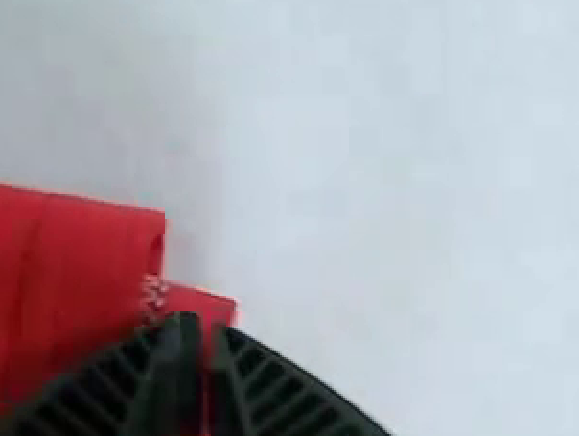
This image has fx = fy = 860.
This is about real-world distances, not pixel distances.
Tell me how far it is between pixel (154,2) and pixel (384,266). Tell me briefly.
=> The estimated distance from pixel (384,266) to pixel (154,2) is 5.8 centimeters.
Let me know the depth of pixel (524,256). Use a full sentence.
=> The estimated depth of pixel (524,256) from the camera is 14.7 centimeters.
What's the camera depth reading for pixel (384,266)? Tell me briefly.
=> Pixel (384,266) lies at roughly 14.7 centimeters from the camera.
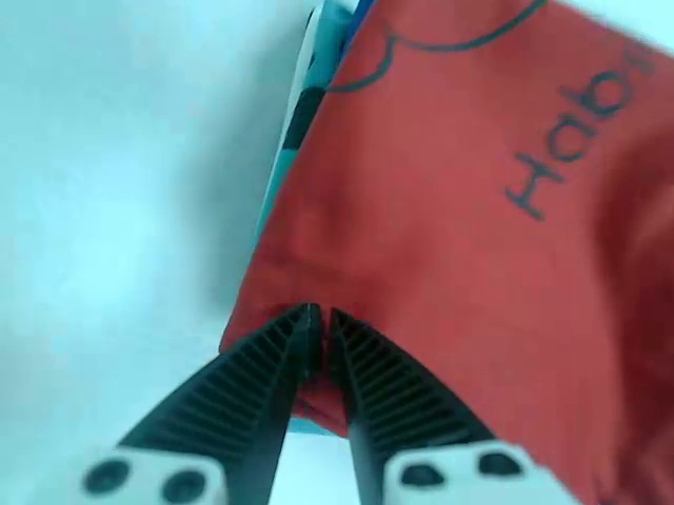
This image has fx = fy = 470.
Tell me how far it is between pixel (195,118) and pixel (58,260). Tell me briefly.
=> The estimated distance from pixel (58,260) to pixel (195,118) is 7.9 centimeters.
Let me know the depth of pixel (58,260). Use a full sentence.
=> The estimated depth of pixel (58,260) from the camera is 19.0 centimeters.
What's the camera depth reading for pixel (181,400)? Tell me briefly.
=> Pixel (181,400) lies at roughly 9.3 centimeters from the camera.
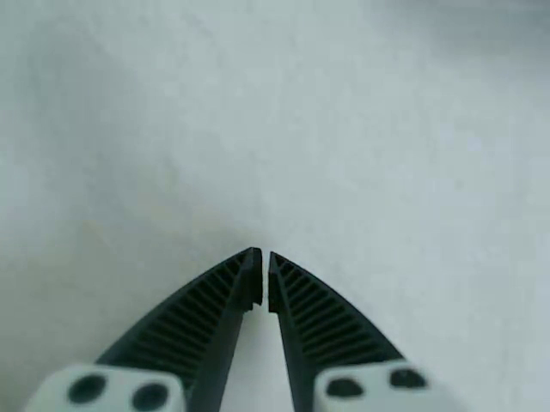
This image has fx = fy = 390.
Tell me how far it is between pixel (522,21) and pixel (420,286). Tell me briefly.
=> The estimated distance from pixel (420,286) to pixel (522,21) is 10.5 centimeters.
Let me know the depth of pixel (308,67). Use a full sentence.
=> The estimated depth of pixel (308,67) from the camera is 14.1 centimeters.
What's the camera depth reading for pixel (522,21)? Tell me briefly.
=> Pixel (522,21) lies at roughly 14.3 centimeters from the camera.
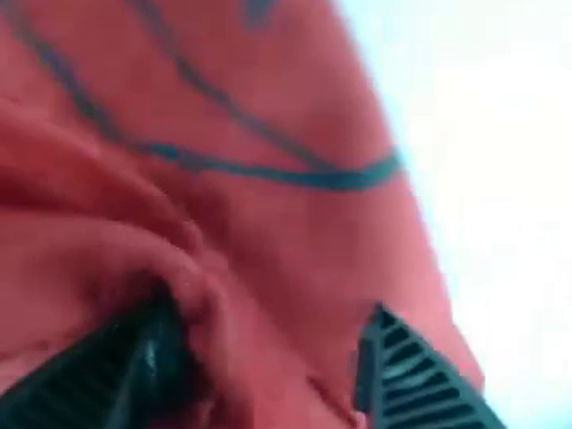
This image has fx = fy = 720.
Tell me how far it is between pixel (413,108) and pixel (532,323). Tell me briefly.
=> The estimated distance from pixel (532,323) to pixel (413,108) is 6.3 centimeters.
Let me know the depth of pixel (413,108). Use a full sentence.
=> The estimated depth of pixel (413,108) from the camera is 15.7 centimeters.
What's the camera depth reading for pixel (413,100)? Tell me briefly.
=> Pixel (413,100) lies at roughly 15.7 centimeters from the camera.
